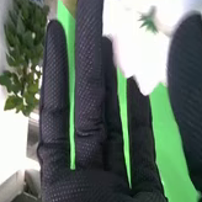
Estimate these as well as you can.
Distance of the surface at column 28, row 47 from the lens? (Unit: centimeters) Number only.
254.6
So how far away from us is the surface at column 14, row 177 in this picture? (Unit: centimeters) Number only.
317.2
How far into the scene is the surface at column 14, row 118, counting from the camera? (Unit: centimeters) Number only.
296.2
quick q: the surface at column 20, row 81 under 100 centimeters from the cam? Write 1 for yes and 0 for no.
0
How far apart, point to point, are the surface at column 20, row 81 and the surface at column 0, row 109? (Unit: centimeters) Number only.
43.2
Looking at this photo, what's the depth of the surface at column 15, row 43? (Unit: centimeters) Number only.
243.9
